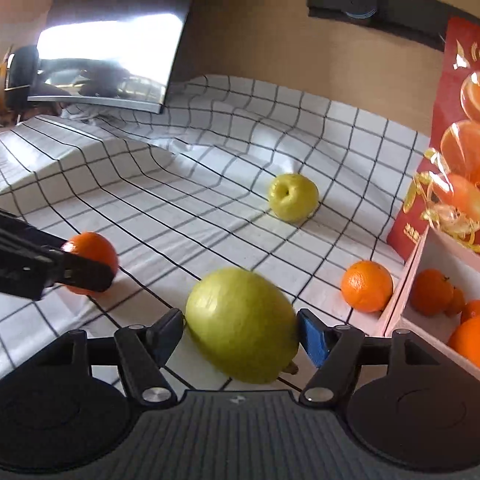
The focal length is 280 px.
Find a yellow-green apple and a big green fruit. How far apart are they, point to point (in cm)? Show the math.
Yellow-green apple: at (293, 198), depth ≈ 30.6 cm
Big green fruit: at (242, 325), depth ≈ 10.9 cm
Gap in the image plane ≈ 10.9 cm
Depth gap = 30.6 − 10.9 = 19.7 cm
Total distance = √(gap in the image plane² + depth gap²) = √(10.9² + 19.7²) = 22.5 cm
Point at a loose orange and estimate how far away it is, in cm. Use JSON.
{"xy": [366, 286], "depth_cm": 20.6}
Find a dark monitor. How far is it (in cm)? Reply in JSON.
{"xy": [102, 55], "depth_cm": 40.7}
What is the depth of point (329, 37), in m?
0.318
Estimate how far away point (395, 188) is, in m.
0.355
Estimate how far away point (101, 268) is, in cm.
15.6
